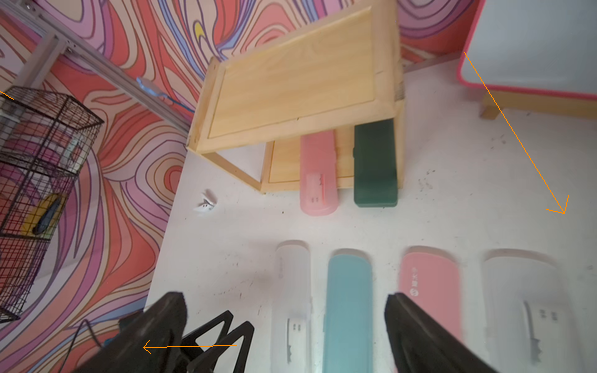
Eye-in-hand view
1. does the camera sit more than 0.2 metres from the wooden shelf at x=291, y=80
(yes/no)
Yes.
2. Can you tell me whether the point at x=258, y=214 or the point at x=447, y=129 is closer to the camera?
Between the point at x=447, y=129 and the point at x=258, y=214, the nearer to the camera turns out to be the point at x=447, y=129.
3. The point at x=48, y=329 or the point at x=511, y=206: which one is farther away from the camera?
Depth comparison of the point at x=48, y=329 and the point at x=511, y=206: the farther is the point at x=48, y=329.
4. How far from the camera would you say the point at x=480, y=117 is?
From where the picture was taken, the point at x=480, y=117 is about 0.366 metres away.
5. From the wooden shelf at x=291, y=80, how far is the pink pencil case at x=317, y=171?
distance from the wooden shelf at x=291, y=80 to the pink pencil case at x=317, y=171 is roughly 0.181 metres
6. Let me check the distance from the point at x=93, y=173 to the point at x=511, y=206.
The distance separating the point at x=93, y=173 and the point at x=511, y=206 is roughly 0.875 metres.
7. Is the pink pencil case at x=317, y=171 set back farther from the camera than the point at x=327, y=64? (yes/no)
Yes.
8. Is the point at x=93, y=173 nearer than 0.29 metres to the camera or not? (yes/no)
No.
